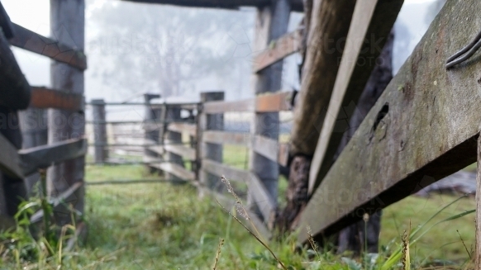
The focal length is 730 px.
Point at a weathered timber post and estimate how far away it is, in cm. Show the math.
Pixel: (369, 98)
Endpoints: (357, 252), (392, 32)
Size in pixels = sqrt((392 - 357)^2 + (252 - 32)^2) = 223 px
Actual size: about 104.9 cm
Distance = focal length * actual size / size in pixels = 730 * 104.9 / 223 = 343.4 cm
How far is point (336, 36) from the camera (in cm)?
279.6
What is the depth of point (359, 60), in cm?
248.7
